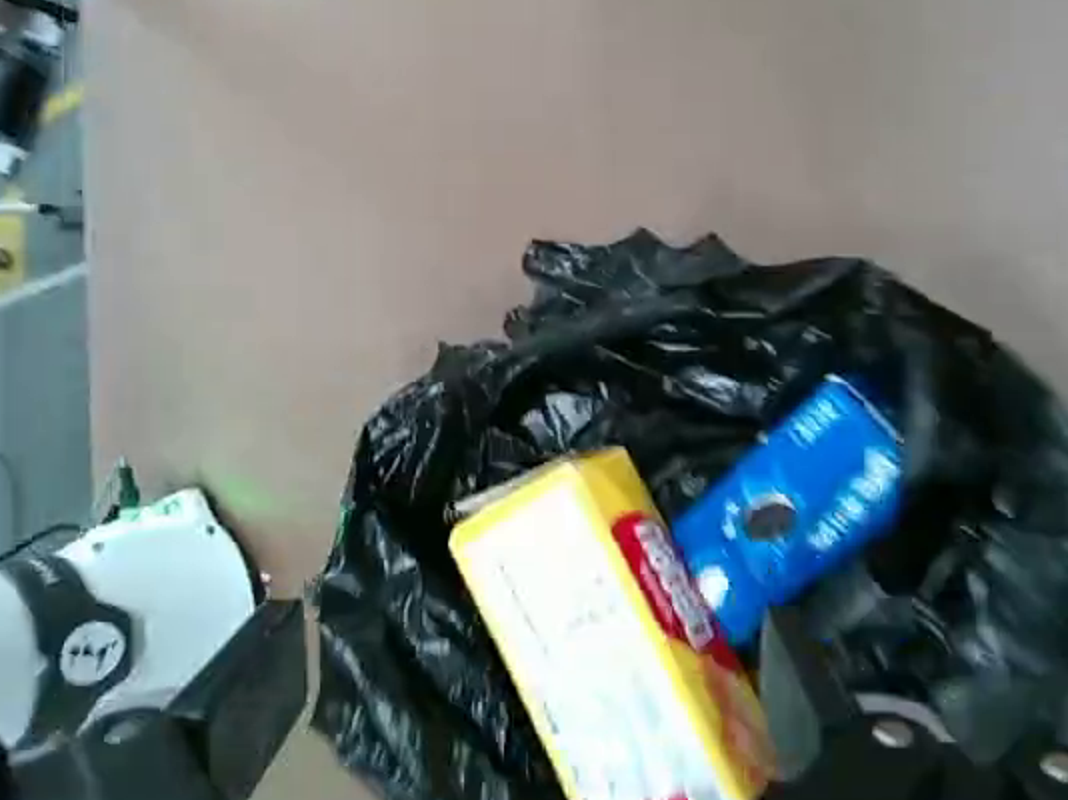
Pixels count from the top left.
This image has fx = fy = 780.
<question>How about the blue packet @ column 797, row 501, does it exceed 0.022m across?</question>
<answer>Yes.</answer>
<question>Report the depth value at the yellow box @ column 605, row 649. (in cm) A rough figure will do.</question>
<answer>Maybe 32cm.</answer>
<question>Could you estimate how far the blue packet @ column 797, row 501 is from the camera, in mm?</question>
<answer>Roughly 307mm.</answer>
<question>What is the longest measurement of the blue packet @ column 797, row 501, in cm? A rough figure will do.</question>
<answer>About 11cm, I think.</answer>
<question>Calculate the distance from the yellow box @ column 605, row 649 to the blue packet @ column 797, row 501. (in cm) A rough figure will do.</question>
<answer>Roughly 10cm in a straight line.</answer>
